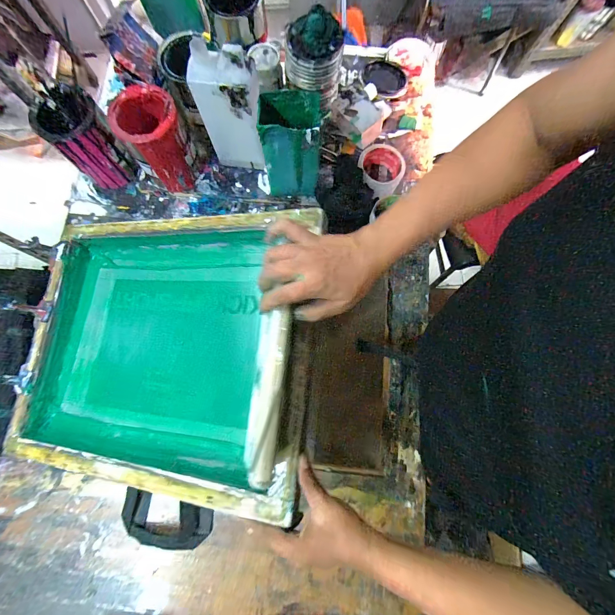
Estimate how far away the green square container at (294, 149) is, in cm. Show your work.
Edge pixels: (292, 89), (285, 197)
Real span ≈ 18.7 cm
Span in the image = sqrt((292 - 285)^2 + (197 - 89)^2) = 108 px
Focal length ≈ 310 px
Distance from the camera = focal length * real span / span in the image = 310 * 18.7 / 108 = 53.7 cm
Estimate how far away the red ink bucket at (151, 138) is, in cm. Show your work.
Edge pixels: (111, 101), (193, 188)
Real span ≈ 21.8 cm
Span in the image = sqrt((193 - 111)^2 + (188 - 101)^2) = 120 px
Distance from the camera = focal length * real span / span in the image = 310 * 21.8 / 120 = 56.3 cm
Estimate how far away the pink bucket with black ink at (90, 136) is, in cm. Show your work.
Edge pixels: (43, 94), (131, 182)
Real span ≈ 23.1 cm
Span in the image = sqrt((131 - 43)^2 + (182 - 94)^2) = 124 px
Distance from the camera = focal length * real span / span in the image = 310 * 23.1 / 124 = 57.8 cm
